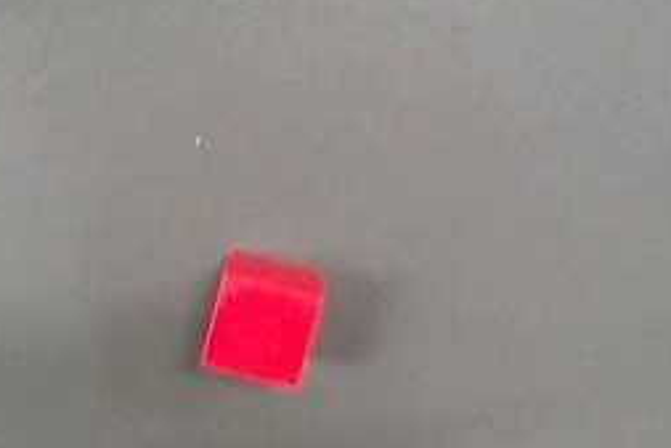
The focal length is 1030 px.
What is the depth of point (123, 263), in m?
0.384
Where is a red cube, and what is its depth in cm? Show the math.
Location: (269, 306)
Endpoints: (249, 378), (280, 260)
Size in the image = √((280 - 249)² + (378 - 260)²) = 122 px
Real size ≈ 4.4 cm
Distance from the camera = focal length · real size / size in the image = 1030 · 4.4 / 122 = 37.1 cm
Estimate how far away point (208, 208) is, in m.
0.380
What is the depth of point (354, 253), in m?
0.384
